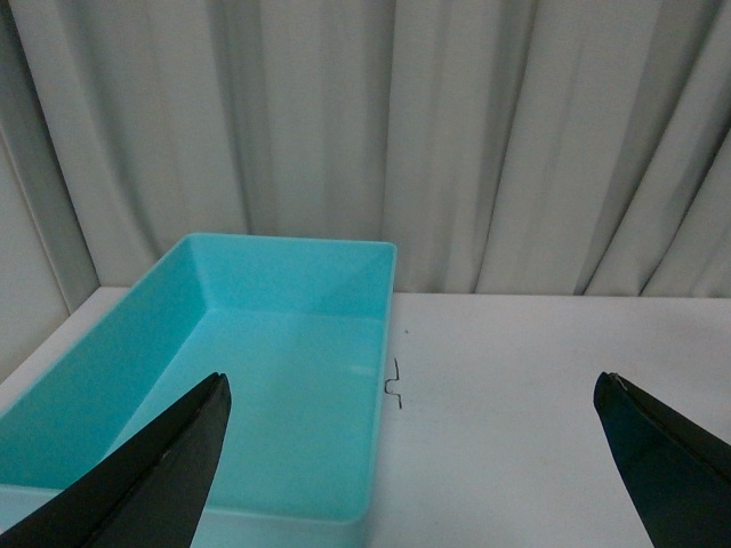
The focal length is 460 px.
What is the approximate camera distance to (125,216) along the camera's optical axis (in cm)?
54.3

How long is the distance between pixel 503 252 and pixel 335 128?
0.249 metres

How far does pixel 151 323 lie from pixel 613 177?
519 millimetres

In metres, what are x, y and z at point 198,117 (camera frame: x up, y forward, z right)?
(0.169, 0.468, -0.172)

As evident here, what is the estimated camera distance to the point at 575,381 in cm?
46.9

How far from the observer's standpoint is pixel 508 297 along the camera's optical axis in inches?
23.73

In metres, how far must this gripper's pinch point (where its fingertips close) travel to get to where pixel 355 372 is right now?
0.374

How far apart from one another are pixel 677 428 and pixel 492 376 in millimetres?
407

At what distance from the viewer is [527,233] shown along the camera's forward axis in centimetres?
53.9

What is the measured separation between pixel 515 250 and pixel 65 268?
0.544 meters

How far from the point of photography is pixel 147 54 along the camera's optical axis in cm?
45.2

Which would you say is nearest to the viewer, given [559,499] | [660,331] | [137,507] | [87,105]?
[137,507]

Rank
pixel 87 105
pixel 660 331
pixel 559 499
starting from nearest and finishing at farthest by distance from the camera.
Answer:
pixel 559 499
pixel 87 105
pixel 660 331

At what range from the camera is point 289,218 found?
1.765 ft

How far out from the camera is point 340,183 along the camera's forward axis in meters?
0.515

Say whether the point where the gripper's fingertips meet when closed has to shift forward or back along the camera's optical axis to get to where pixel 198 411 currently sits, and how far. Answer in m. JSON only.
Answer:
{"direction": "back", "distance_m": 0.019}

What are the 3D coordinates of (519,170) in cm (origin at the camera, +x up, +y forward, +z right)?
(11.8, 48.9, 16.6)

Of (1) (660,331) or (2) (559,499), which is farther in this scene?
(1) (660,331)

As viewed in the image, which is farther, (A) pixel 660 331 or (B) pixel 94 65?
(A) pixel 660 331

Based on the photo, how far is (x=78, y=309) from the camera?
22.20 inches

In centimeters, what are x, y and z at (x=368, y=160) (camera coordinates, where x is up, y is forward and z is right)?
(13.3, 50.4, 0.4)

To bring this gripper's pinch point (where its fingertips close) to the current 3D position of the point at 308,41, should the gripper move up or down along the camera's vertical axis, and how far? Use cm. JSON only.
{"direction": "up", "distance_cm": 24.8}

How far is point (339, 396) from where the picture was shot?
0.437m

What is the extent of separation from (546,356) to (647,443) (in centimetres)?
44.6

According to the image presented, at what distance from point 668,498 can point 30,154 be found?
59.8cm

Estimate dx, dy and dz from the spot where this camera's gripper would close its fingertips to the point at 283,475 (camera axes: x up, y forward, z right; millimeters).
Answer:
(-135, 262, -74)
